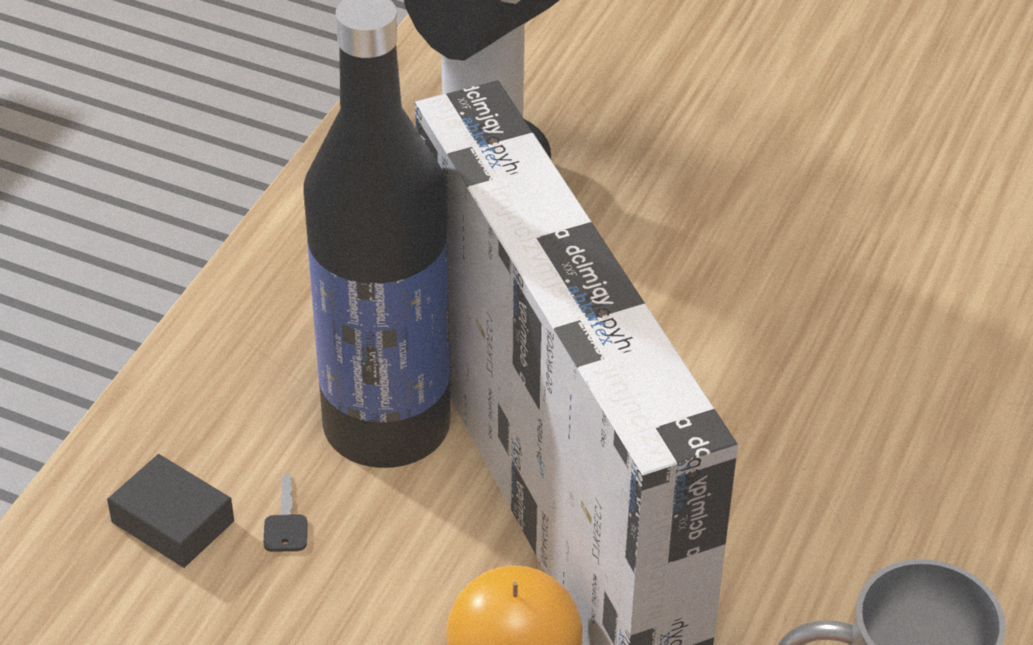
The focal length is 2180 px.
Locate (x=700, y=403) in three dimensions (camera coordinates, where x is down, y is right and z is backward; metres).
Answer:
(0.039, 0.088, -1.034)

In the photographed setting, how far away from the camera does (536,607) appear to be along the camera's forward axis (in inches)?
43.81

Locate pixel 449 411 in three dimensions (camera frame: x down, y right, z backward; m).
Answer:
(0.052, -0.039, -1.279)

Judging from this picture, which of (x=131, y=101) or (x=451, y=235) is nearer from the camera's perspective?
(x=451, y=235)

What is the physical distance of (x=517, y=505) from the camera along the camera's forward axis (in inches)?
48.19

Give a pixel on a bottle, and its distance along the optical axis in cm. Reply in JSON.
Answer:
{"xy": [378, 259], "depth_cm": 114.3}

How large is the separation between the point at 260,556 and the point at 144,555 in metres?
0.064

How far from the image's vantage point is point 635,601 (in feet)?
3.519

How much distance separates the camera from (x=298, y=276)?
137.4 cm

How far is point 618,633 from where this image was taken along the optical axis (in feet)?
3.639

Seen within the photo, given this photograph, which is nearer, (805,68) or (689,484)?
(689,484)

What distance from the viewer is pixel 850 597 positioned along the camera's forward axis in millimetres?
1199

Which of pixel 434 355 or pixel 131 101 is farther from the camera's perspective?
pixel 131 101

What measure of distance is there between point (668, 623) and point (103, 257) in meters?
1.623

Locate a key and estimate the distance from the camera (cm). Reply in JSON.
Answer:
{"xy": [286, 525], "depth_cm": 122.8}

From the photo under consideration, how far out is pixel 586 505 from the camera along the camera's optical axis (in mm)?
1100

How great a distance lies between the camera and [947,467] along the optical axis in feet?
4.156

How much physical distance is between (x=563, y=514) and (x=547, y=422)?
5.4cm

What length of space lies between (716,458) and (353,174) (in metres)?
0.248
